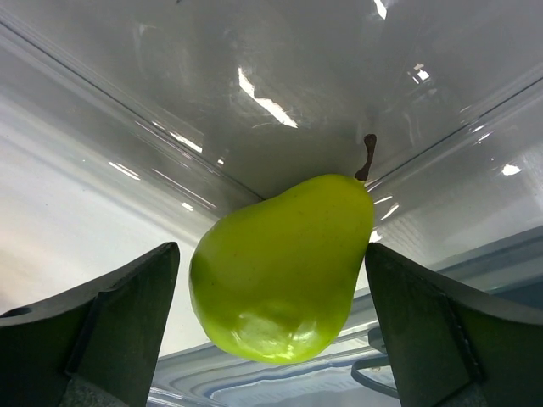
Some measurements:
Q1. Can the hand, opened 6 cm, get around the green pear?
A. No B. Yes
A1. A

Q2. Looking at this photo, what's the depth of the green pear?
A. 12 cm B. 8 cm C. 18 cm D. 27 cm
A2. A

